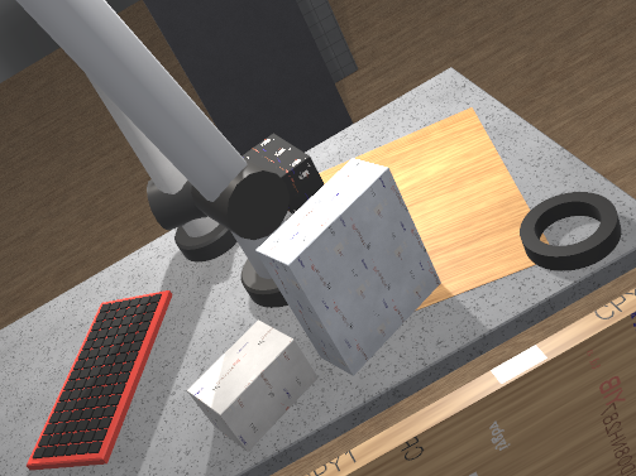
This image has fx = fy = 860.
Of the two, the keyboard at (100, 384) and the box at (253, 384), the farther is the keyboard.
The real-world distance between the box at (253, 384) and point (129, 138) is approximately 44.1 centimeters.
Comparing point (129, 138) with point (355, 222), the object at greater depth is point (129, 138).
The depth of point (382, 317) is 103.6 centimeters.
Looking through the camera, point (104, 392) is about 116.9 centimeters away.
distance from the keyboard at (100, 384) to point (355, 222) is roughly 46.5 centimeters
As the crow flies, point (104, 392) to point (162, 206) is 29.0 centimeters.
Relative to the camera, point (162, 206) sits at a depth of 128.1 centimeters.
